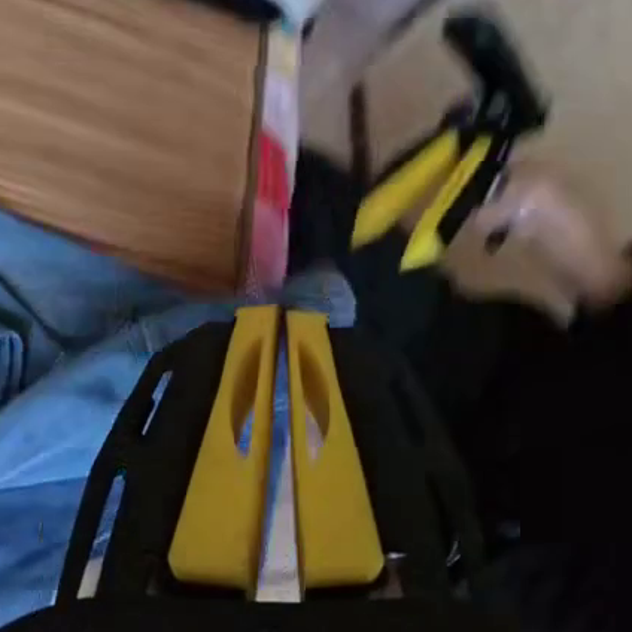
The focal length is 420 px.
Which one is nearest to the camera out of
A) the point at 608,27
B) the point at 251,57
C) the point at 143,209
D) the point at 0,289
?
the point at 0,289

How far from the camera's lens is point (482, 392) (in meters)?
0.460

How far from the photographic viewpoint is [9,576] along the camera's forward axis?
181 millimetres

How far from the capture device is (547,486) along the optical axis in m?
0.348

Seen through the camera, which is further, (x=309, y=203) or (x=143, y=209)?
(x=309, y=203)

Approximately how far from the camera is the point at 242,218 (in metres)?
0.374

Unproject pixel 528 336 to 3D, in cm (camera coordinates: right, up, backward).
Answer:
(25.6, -2.4, -47.3)

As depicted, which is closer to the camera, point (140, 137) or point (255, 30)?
point (140, 137)

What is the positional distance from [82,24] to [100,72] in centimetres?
7.5

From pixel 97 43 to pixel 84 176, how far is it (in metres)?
0.167

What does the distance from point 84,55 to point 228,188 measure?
0.652 feet

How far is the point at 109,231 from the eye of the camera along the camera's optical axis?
0.296 meters

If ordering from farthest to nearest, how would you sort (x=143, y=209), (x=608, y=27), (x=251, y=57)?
(x=608, y=27) → (x=251, y=57) → (x=143, y=209)

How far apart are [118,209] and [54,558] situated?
0.255 meters

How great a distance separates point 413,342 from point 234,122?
316mm

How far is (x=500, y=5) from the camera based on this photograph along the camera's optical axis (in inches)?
47.29

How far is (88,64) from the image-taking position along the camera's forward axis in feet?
1.053

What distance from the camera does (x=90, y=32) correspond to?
330 mm

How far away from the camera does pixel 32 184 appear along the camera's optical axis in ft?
0.876

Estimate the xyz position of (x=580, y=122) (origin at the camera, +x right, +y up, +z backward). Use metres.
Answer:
(0.697, 0.500, -0.915)

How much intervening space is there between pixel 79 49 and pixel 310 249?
1.071ft

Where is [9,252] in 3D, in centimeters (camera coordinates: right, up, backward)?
(-21.2, 4.5, -24.4)

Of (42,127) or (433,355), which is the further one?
(433,355)
